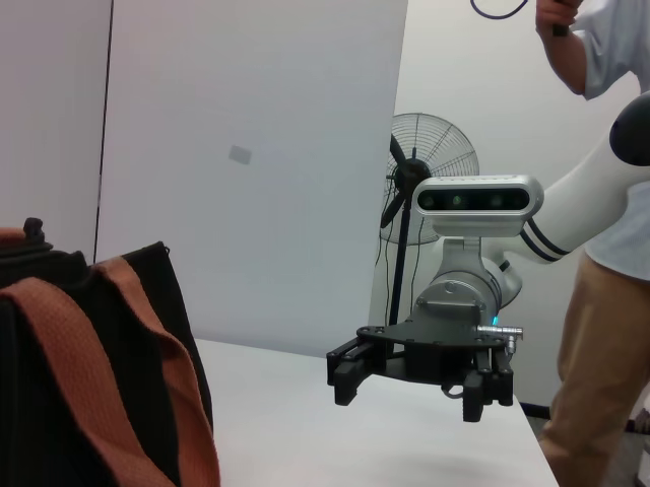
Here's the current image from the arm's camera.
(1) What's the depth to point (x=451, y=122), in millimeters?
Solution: Its depth is about 2695 millimeters.
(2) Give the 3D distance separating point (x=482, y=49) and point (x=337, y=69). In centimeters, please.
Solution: Best guess: 202.5 centimeters.
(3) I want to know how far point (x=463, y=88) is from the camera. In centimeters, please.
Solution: The depth is 266.2 centimeters.
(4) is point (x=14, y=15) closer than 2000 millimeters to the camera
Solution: Yep
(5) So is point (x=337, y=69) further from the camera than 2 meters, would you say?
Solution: Nope
